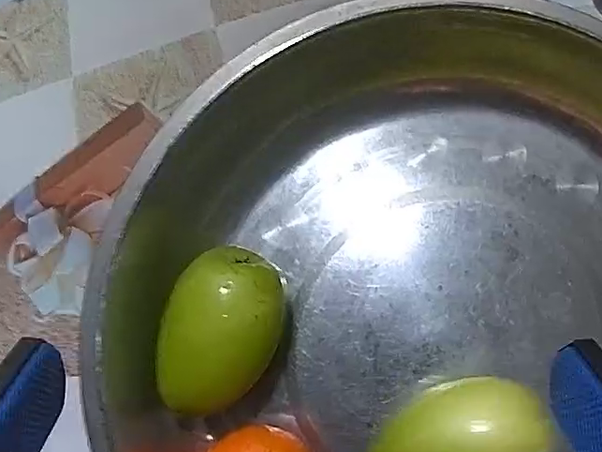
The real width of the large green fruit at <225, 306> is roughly 36 mm.
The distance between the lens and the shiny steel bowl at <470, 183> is 197 mm.
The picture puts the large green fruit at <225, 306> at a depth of 165 mm.
